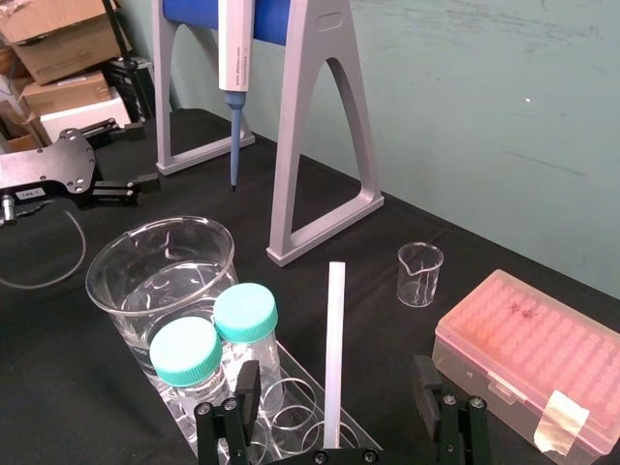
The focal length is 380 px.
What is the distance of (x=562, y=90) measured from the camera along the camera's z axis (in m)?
0.525

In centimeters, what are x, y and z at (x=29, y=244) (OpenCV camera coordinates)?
(-35.2, 0.7, 46.8)

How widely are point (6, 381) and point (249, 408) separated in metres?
0.296

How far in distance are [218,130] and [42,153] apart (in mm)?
377

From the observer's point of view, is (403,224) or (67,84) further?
(67,84)

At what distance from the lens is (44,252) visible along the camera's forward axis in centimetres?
45.4

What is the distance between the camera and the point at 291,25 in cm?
30.2

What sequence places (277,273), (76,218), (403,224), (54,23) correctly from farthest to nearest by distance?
(54,23), (76,218), (403,224), (277,273)

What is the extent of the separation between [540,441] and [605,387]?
54 millimetres

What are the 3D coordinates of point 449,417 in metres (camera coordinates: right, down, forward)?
(0.051, 0.067, 0.143)

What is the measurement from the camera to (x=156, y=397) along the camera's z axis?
0.300 meters

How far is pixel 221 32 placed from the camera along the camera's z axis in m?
0.339

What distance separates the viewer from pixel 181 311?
8.64 inches

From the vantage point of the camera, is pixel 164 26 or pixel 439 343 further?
pixel 164 26

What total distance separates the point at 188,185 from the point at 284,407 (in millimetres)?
378

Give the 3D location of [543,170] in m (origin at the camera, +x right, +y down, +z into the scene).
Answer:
(0.362, -0.108, 0.596)

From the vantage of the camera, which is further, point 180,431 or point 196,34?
point 196,34

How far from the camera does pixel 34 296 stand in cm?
39.6

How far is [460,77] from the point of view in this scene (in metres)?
0.624

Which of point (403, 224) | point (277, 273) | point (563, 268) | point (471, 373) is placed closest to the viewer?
point (471, 373)

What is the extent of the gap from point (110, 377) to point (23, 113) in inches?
91.10

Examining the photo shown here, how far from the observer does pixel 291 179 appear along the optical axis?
0.362 meters
